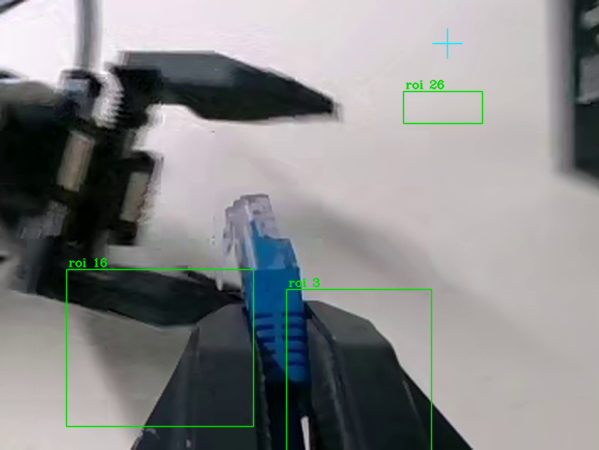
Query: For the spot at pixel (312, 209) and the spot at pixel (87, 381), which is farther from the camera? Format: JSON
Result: {"answer": "spot at pixel (312, 209)"}
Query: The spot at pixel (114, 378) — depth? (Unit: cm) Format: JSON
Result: {"answer_cm": 23.8}
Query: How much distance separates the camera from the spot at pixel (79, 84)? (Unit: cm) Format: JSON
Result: {"answer_cm": 22.3}
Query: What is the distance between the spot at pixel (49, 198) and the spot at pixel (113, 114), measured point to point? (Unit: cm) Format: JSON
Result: {"answer_cm": 3.8}
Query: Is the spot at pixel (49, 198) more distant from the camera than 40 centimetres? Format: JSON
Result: {"answer": false}
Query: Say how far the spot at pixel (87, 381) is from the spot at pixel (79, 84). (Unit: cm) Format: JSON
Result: {"answer_cm": 11.0}
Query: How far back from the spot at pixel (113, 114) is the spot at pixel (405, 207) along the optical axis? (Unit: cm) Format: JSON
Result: {"answer_cm": 4.1}
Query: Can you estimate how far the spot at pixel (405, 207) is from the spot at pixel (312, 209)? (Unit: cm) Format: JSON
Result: {"answer_cm": 3.7}
